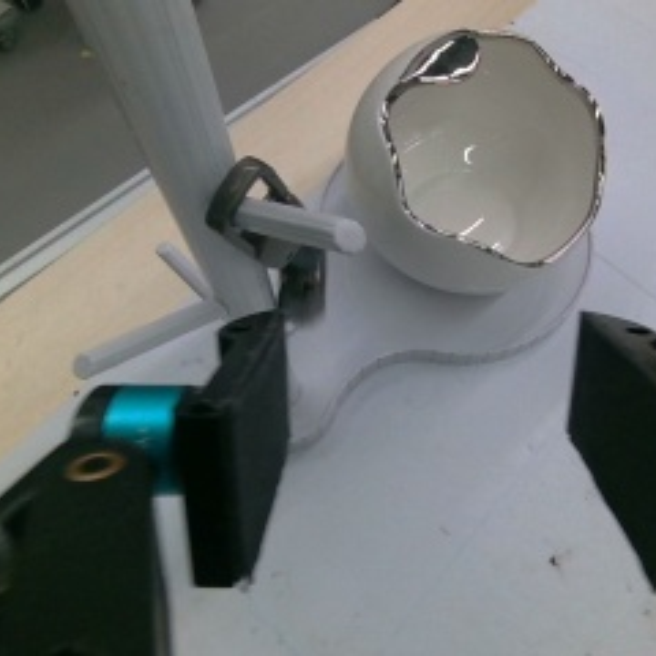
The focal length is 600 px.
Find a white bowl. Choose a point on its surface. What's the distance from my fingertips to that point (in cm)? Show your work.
Where the fingertips would meet: at (425, 367), depth ~ 11.4 cm
White bowl: at (476, 124), depth ~ 33.6 cm
Forward = object depth - fingertip depth = 33.6 - 11.4 = 22.2 cm
Right of the fingertips ~ 4.8 cm
Down from the fingertips ~ -12.3 cm
Straight-line distance = sqrt(forward**2 + right**2 + down**2) = sqrt(22.2**2 + 4.8**2 + (-12.3)**2) = 25.8 cm
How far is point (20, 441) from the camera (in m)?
0.310
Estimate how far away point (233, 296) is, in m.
0.191
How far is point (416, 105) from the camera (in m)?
0.322
